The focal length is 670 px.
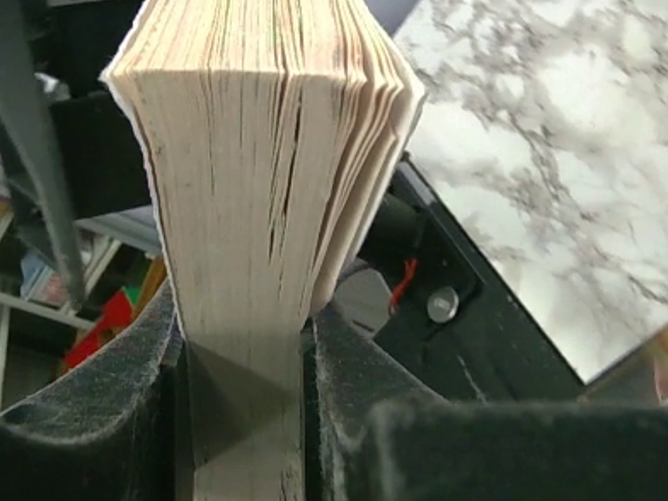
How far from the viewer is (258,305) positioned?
0.351ft

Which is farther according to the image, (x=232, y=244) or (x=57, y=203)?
(x=57, y=203)

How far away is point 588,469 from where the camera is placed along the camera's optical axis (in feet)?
0.111

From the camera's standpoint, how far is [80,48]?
0.838 ft

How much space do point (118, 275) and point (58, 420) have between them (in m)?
2.616

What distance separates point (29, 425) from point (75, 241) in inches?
5.94

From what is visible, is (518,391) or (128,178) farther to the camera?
(518,391)

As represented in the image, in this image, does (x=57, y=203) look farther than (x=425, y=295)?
No

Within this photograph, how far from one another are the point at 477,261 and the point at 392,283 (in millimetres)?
87

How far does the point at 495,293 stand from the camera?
51.9 cm

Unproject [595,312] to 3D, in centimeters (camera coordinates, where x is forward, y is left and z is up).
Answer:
(45.1, -16.9, -4.0)

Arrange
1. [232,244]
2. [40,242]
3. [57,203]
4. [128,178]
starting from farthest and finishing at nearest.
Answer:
[128,178], [40,242], [57,203], [232,244]

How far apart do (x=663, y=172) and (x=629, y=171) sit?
0.024 metres

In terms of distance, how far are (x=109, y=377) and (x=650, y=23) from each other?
513 mm

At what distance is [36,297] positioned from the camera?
2440 mm

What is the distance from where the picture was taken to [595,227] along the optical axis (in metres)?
0.472

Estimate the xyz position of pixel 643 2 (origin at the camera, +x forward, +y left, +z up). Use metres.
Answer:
(0.501, -0.231, 0.186)

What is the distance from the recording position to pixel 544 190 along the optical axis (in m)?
0.516

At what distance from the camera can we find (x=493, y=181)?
22.04 inches

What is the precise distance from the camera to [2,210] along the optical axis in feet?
7.192

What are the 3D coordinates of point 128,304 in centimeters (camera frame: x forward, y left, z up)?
(245.0, 76.2, -19.8)

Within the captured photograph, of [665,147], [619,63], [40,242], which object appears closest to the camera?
[40,242]

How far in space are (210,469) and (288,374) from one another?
22 millimetres
